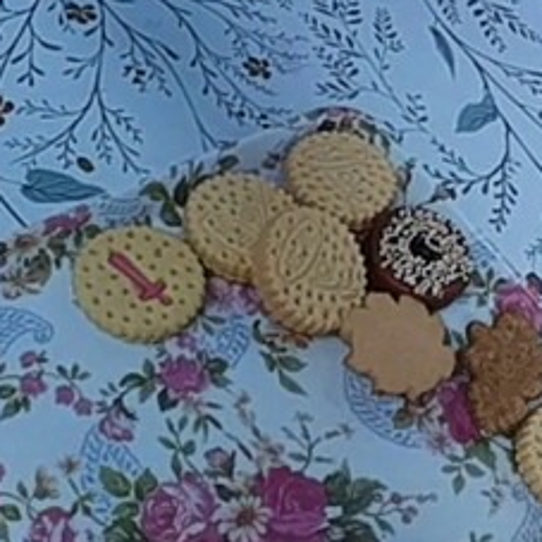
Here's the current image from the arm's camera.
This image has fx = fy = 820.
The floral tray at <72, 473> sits 0.243 m from the camera.
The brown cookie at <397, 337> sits 0.293 m from the camera.
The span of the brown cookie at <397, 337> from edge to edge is 0.040 m.
